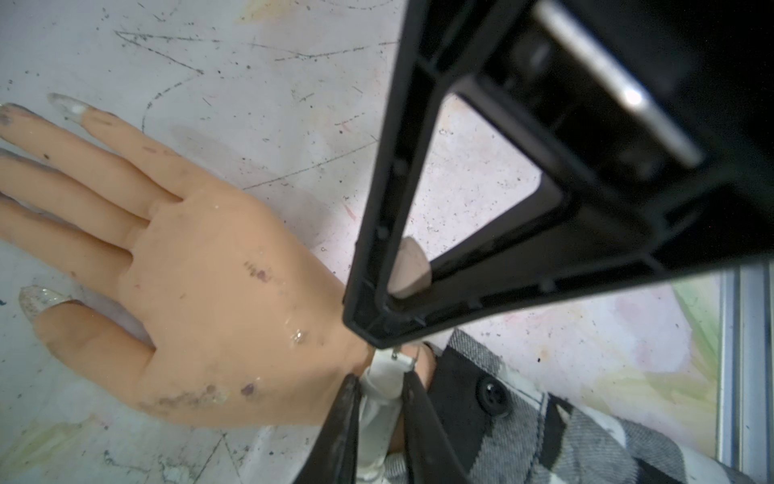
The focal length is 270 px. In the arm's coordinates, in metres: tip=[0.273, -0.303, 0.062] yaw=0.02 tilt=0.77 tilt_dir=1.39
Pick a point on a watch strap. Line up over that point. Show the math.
Watch strap: at (385, 378)
Where the gripper would land: (382, 389)
Error right in the picture ≈ 0.000 m
Error up in the picture ≈ 0.004 m
Picture right, in the arm's axes = (cos(yaw), sin(yaw)) = (cos(0.02), sin(0.02)) = (1.000, 0.020)
Picture up, in the arm's axes = (-sin(yaw), cos(yaw)) = (-0.020, 1.000)
Move = error right * picture right + error up * picture up = 0.000 * (1.000, 0.020) + 0.004 * (-0.020, 1.000) = (0.000, 0.004) m
Goal = tip + move = (0.273, -0.303) + (0.000, 0.004) = (0.273, -0.299) m
Length of the move = sqrt(0.000^2 + 0.004^2) = 0.004 m
Lined up before moving (within 0.02 m)? 0.004 < 0.02, so yes
